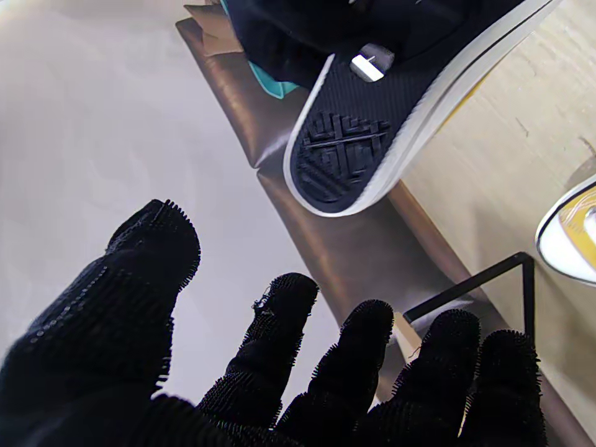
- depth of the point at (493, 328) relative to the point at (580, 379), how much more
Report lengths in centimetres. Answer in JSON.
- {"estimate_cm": 12.8}
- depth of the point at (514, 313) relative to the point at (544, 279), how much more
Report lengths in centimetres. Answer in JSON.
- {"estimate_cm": 7.7}
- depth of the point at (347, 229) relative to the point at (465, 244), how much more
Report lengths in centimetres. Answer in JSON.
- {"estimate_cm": 12.7}
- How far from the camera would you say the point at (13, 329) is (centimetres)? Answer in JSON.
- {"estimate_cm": 58.5}
